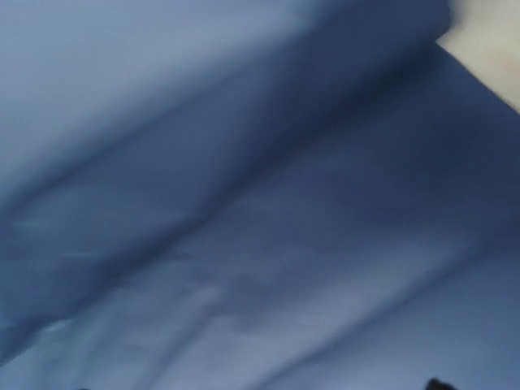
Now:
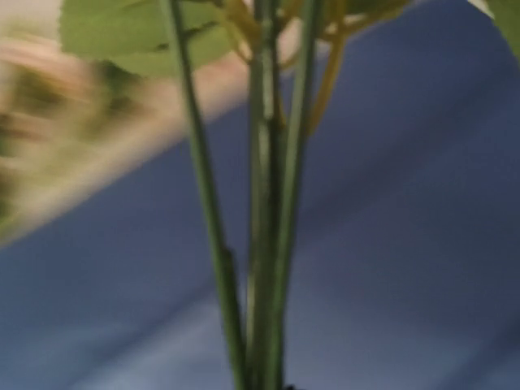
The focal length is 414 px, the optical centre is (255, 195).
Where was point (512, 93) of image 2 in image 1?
out of view
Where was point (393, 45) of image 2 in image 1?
out of view
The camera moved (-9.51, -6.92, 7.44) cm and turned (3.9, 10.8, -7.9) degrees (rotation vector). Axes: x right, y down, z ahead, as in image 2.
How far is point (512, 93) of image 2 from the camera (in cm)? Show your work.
Match in image 1: out of view, so can't triangulate
Depth by eye ≈ 27.0 cm
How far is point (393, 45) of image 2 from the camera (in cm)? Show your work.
Match in image 1: out of view, so can't triangulate
Depth by eye ≈ 31.3 cm
